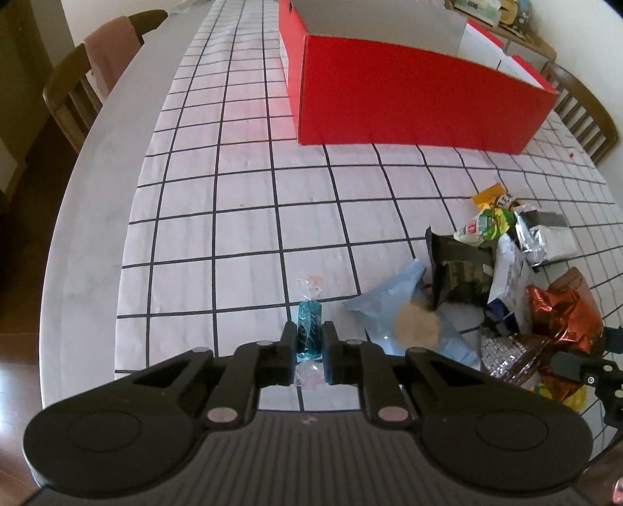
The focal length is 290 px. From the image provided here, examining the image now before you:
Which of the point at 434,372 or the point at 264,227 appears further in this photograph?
the point at 264,227

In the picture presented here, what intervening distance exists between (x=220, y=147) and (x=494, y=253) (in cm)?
24.2

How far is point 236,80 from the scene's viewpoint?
297mm

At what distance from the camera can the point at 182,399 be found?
0.207 feet

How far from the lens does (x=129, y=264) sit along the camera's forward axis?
18.6 cm

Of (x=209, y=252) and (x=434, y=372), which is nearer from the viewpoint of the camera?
(x=434, y=372)

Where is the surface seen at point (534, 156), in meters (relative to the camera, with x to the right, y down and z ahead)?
(0.302, -0.138, 0.284)

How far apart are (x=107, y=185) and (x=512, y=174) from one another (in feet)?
1.378

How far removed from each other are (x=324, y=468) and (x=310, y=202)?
19.3 cm

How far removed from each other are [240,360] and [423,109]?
23.9 cm

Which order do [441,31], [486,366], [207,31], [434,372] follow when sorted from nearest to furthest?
[434,372], [486,366], [441,31], [207,31]

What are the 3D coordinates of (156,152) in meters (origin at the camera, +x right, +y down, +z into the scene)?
(-0.144, -0.101, 0.237)

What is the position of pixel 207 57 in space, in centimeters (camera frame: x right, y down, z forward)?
(-14.5, -29.2, 32.9)

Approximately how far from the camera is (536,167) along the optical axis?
0.900 feet

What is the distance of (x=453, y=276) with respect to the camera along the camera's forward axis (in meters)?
0.165

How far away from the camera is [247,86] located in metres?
0.291

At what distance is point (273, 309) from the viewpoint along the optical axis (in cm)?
18.0

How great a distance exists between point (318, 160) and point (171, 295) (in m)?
0.160

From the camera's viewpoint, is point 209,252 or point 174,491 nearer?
point 174,491

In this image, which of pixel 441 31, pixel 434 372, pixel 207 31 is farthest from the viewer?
pixel 207 31

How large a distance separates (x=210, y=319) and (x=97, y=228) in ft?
0.444

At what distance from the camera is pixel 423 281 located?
173 mm

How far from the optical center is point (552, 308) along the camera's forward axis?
14.0 centimetres
